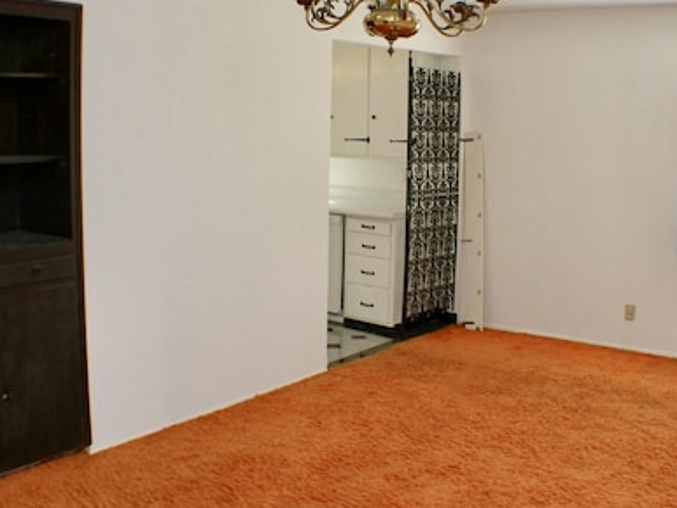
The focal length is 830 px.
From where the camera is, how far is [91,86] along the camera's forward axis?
12.9ft

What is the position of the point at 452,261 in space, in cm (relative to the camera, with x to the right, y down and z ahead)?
(93, 6, 680)

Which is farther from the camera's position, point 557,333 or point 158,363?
point 557,333

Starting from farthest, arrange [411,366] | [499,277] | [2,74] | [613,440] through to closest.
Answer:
1. [499,277]
2. [411,366]
3. [613,440]
4. [2,74]

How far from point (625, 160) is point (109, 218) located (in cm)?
380

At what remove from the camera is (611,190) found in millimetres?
6126

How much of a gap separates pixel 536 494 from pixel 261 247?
2105 millimetres

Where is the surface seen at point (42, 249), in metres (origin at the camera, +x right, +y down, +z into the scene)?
(-1.36, -0.02, 3.82)

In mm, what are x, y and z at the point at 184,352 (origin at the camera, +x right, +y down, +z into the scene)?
(-842, 539, 4577)

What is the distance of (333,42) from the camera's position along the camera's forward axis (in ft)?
18.8

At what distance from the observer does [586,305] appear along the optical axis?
20.8 ft

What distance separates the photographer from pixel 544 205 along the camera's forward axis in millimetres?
6422

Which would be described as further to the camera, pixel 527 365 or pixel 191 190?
pixel 527 365

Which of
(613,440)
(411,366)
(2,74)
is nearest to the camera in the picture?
(2,74)

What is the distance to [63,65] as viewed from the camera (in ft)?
12.5

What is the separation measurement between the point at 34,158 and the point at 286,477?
1.87m

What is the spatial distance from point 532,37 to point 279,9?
239 centimetres

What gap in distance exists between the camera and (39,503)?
360 cm

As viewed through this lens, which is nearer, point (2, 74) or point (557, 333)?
point (2, 74)

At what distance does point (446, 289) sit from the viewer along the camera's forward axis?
22.3 ft

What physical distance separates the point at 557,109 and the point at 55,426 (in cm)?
423

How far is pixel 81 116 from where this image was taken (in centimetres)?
388

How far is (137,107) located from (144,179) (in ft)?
1.19
